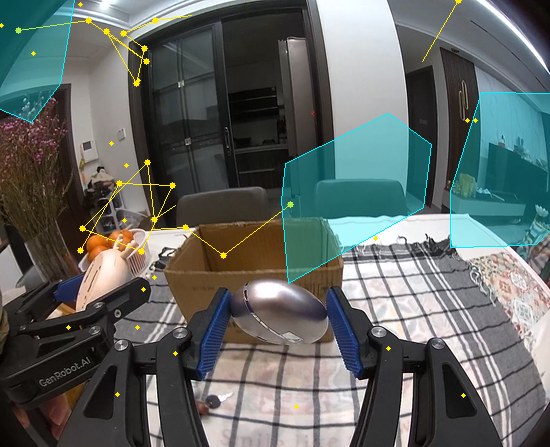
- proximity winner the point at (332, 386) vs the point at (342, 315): point at (342, 315)
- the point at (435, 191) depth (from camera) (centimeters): 230.2
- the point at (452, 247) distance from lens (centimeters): 45.0
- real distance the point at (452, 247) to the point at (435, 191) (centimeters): 259.8
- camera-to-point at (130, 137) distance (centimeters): 131.1
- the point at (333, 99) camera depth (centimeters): 116.6
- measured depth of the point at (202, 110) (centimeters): 132.8
